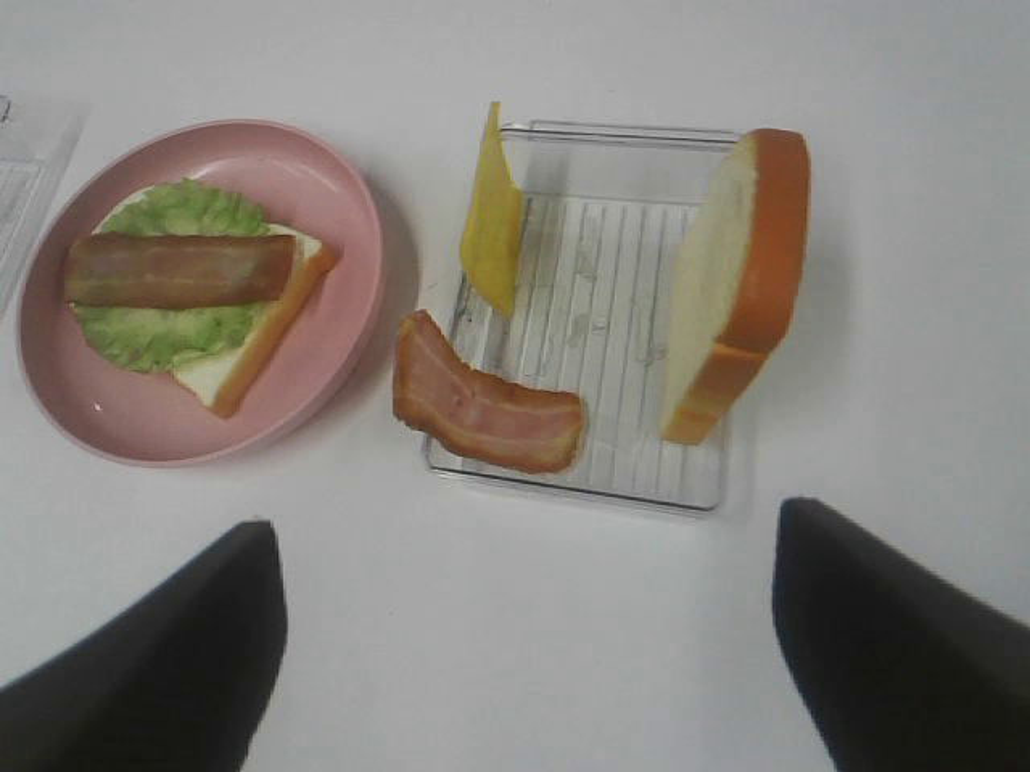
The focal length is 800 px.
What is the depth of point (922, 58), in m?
0.465
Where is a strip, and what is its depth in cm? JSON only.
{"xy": [499, 422], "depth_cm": 38.9}
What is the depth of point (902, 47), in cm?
47.0
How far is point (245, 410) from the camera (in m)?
0.429
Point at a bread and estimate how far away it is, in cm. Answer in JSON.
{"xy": [742, 253], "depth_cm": 29.2}
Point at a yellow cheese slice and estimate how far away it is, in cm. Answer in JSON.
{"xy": [491, 240], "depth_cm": 41.7}
